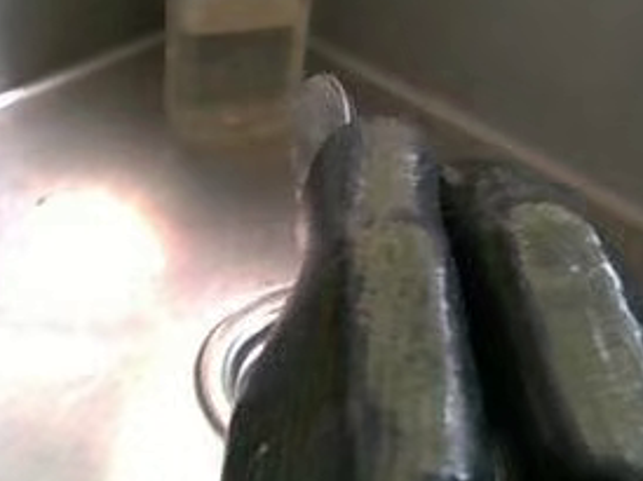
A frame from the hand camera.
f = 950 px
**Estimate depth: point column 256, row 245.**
About 503 millimeters.

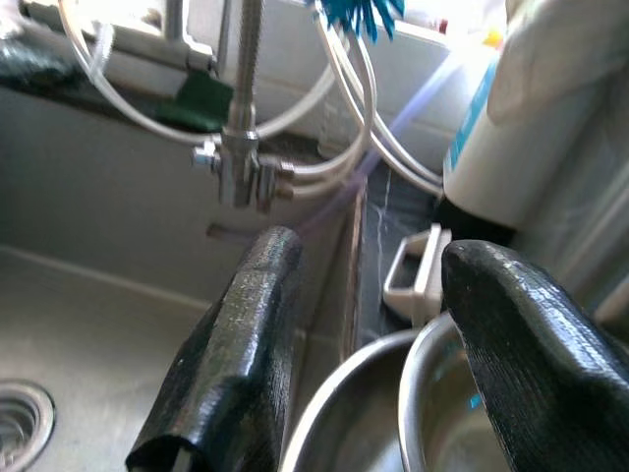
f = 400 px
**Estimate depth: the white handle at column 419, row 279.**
About 234 millimeters.

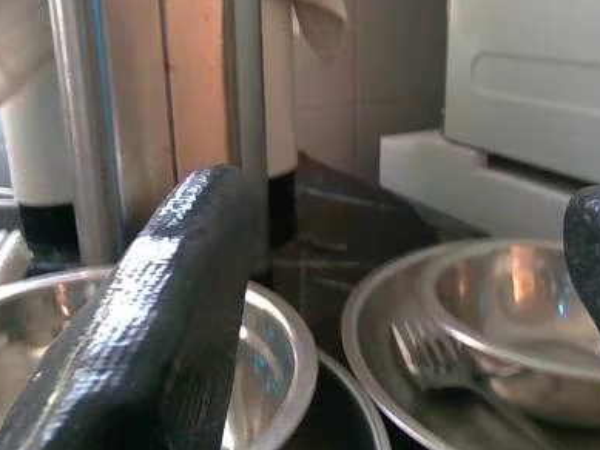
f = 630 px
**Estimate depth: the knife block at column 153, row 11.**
About 309 millimeters.

